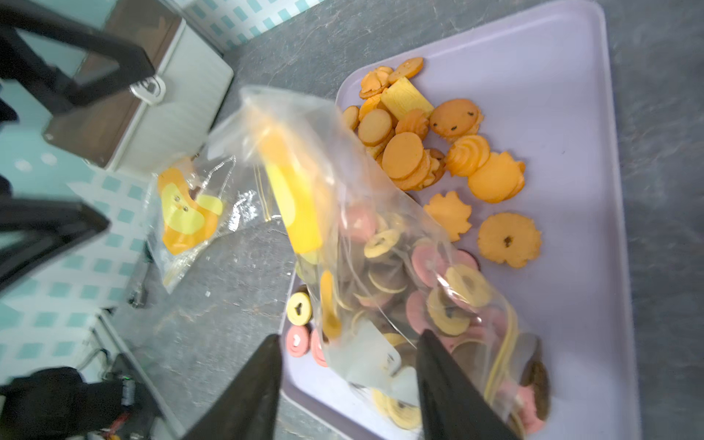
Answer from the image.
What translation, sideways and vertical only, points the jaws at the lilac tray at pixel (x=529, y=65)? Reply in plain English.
Relative to where the gripper currently aims, the lilac tray lies 0.171 meters right and 0.100 meters up.
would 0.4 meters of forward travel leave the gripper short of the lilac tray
no
